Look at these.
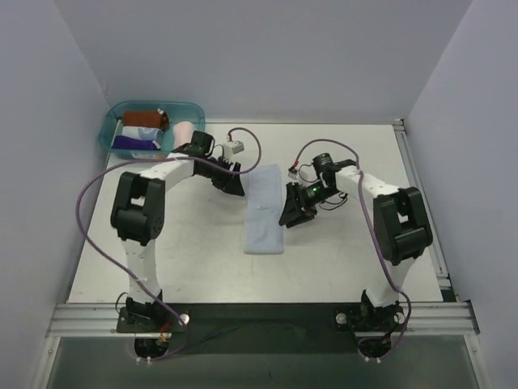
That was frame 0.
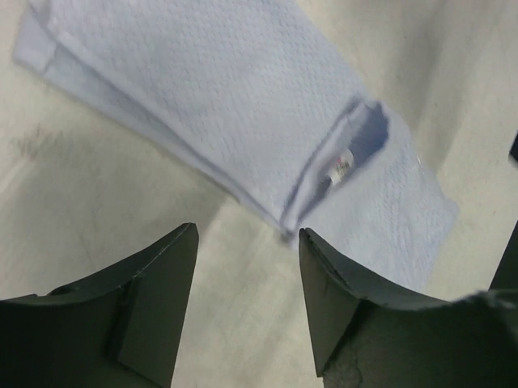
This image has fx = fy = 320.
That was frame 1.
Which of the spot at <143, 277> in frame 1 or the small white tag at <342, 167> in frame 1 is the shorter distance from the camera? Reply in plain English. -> Comparing the spot at <143, 277> in frame 1 with the small white tag at <342, 167> in frame 1, the nearer to the camera is the spot at <143, 277> in frame 1.
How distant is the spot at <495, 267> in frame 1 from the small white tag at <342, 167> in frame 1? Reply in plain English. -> The small white tag at <342, 167> in frame 1 and the spot at <495, 267> in frame 1 are 10.9 inches apart.
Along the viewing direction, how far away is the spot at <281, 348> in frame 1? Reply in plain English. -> From where the picture was taken, the spot at <281, 348> in frame 1 is about 9.0 inches away.
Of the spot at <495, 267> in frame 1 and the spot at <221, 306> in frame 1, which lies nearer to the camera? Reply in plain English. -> Comparing how far the spot at <495, 267> in frame 1 and the spot at <221, 306> in frame 1 are from the camera, the nearer is the spot at <221, 306> in frame 1.
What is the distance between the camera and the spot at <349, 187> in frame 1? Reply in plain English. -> The camera sees the spot at <349, 187> in frame 1 at a depth of 9.7 inches.
